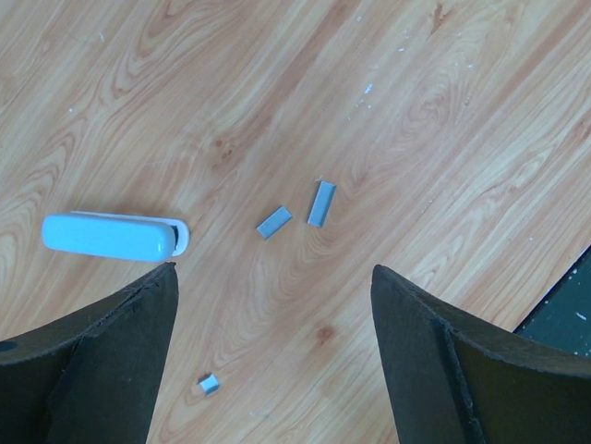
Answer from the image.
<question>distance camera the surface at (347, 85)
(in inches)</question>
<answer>12.4in</answer>
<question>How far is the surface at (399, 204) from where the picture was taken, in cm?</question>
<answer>32.0cm</answer>
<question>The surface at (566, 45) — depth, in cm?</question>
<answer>30.9cm</answer>
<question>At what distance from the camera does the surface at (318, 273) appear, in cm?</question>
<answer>32.6cm</answer>
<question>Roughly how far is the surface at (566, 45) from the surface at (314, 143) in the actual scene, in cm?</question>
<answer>20.2cm</answer>
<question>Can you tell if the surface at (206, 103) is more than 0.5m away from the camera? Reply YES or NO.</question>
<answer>NO</answer>
